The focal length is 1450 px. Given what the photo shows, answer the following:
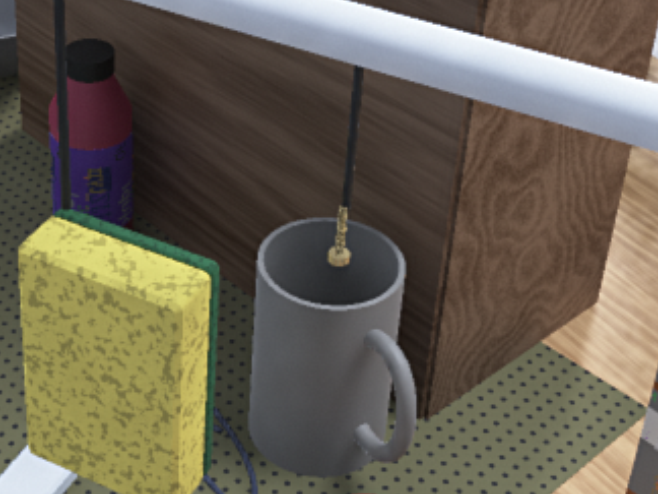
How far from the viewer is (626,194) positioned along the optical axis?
3.274 feet

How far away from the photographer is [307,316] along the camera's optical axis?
706 millimetres

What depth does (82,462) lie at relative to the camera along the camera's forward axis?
1.839ft

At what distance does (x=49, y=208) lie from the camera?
93.7 centimetres

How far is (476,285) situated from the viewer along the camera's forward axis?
0.78 m

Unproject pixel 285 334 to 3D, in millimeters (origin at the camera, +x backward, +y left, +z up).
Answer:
(-719, 22, -43)

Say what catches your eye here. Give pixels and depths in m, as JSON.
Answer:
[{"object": "bottle", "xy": [94, 137], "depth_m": 0.849}, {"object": "mug", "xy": [327, 350], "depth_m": 0.717}]

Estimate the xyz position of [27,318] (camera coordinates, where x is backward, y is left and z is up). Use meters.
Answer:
(-0.529, 0.111, -0.026)

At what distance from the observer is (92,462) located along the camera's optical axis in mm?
558

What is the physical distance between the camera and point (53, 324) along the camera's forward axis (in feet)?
1.72

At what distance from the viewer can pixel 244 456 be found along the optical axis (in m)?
0.77
